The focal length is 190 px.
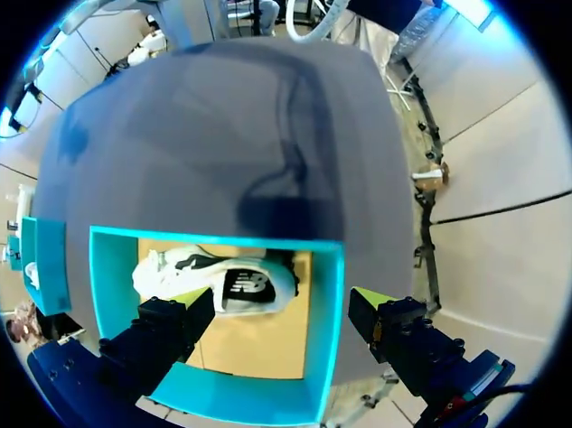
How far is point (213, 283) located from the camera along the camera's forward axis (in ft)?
0.709

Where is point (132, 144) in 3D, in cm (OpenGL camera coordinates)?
(-39.1, 18.2, -34.6)

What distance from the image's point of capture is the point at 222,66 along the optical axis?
0.394m

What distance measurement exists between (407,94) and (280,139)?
1.938 meters

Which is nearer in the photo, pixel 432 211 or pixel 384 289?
pixel 384 289

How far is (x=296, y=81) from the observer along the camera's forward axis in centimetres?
39.6

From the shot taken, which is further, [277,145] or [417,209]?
[417,209]

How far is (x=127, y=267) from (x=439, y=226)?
1496 millimetres

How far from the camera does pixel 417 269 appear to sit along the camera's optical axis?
1.115 metres

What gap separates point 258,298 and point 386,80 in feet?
7.033

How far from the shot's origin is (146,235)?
0.616 ft

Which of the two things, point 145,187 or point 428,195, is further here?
point 428,195

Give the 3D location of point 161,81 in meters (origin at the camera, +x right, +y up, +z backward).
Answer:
(-0.374, 0.405, -0.380)

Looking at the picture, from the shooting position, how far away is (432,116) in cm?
130.0

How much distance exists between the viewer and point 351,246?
1.128 ft

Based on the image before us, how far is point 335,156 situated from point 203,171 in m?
0.266

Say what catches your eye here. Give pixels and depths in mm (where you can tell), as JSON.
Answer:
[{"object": "open-topped teal cardboard shoebox", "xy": [325, 339], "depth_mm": 207}, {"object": "white lace-up sneaker", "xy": [213, 281]}]

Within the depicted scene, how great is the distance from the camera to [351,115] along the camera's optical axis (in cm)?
39.0
